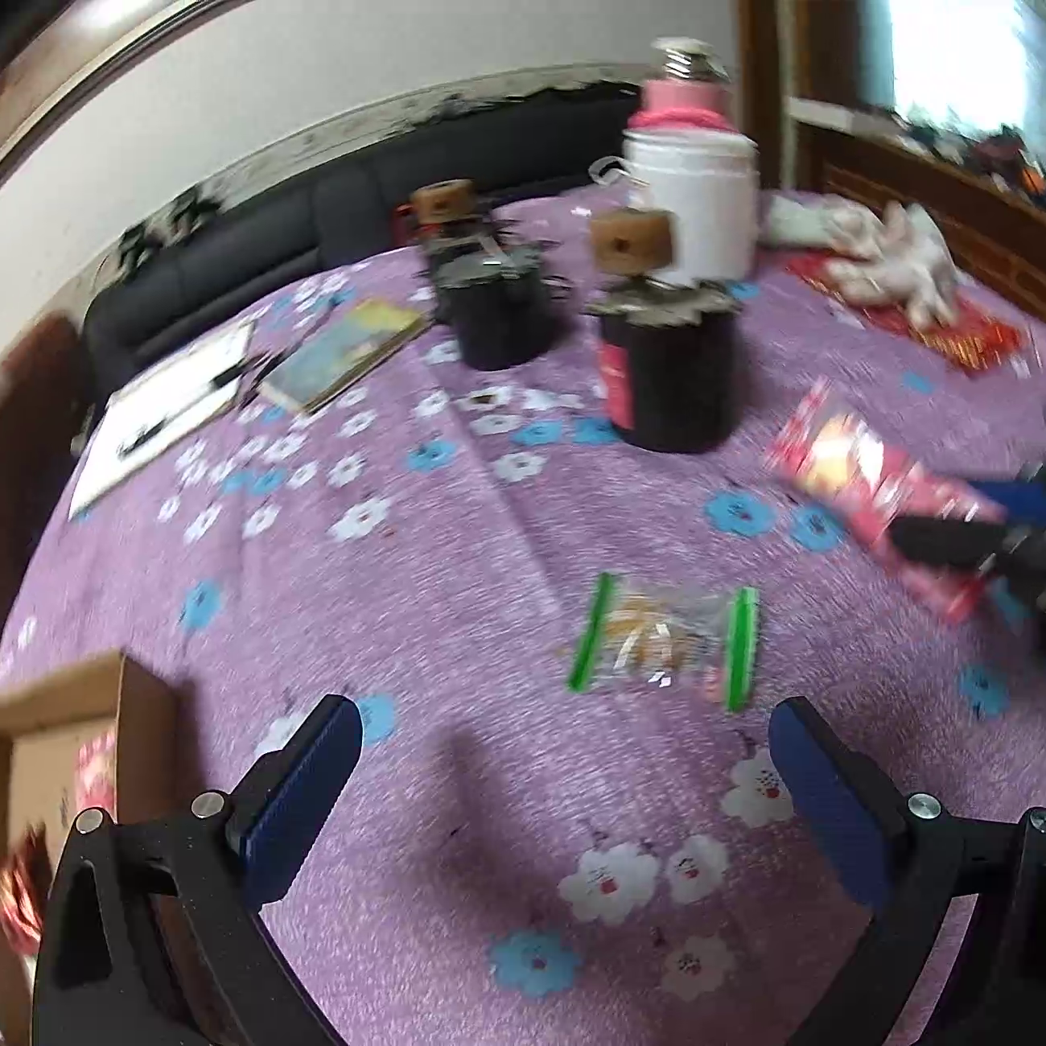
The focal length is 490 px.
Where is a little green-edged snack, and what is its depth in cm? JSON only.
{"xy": [646, 633], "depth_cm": 15.2}
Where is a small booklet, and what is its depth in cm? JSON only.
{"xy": [364, 335], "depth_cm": 29.0}
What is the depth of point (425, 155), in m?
0.893
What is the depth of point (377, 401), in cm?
25.1
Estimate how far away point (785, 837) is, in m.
0.112
